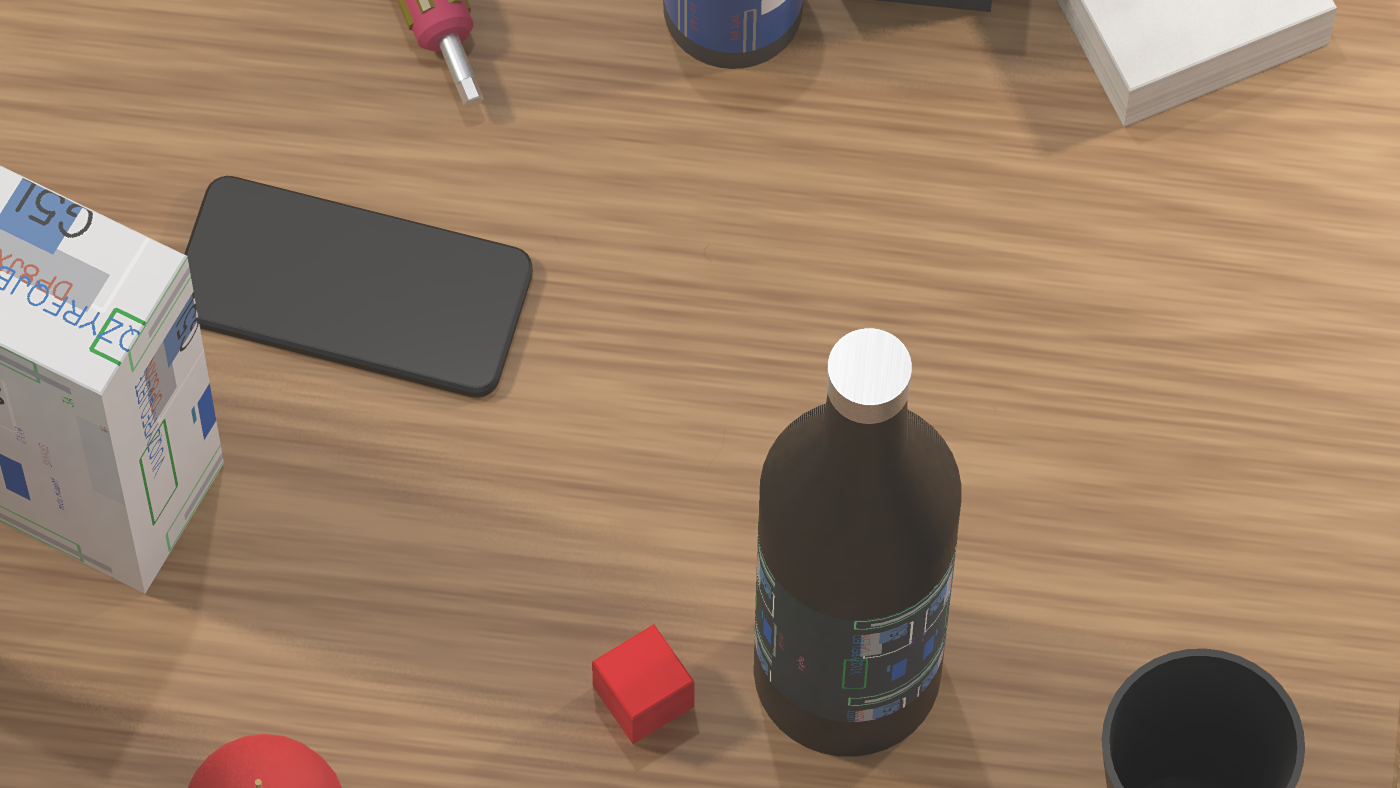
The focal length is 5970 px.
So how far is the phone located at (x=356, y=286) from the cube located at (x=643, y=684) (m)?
~0.22 meters

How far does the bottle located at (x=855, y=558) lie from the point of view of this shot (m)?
~2.22 meters

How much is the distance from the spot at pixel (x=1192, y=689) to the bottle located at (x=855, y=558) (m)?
~0.18 meters

